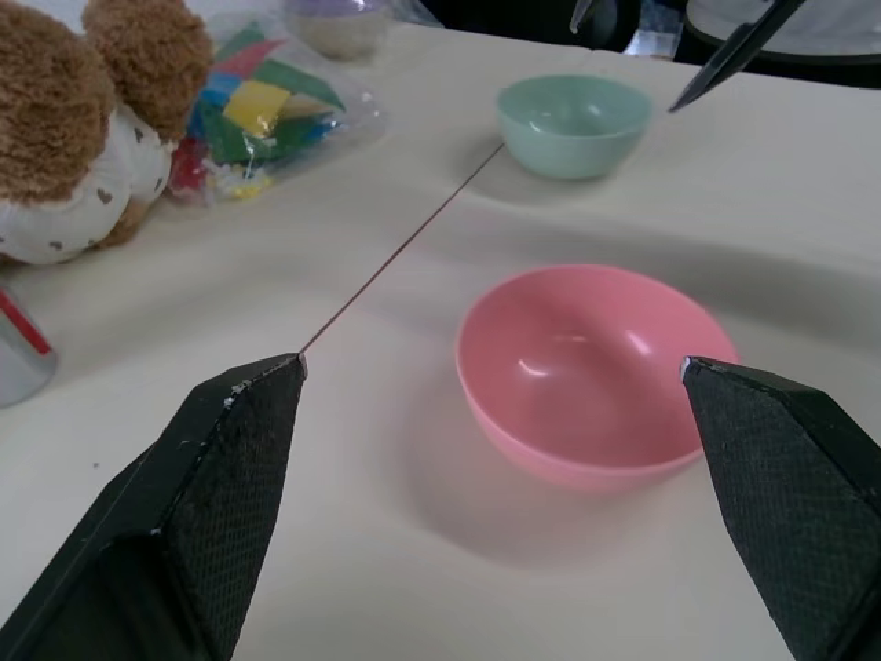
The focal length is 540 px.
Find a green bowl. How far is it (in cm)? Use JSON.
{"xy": [552, 113], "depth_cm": 47.1}
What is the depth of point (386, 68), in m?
0.632
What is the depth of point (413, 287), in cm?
36.0
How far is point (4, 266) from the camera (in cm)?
38.1
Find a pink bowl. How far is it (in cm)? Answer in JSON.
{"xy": [570, 351], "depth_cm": 29.6}
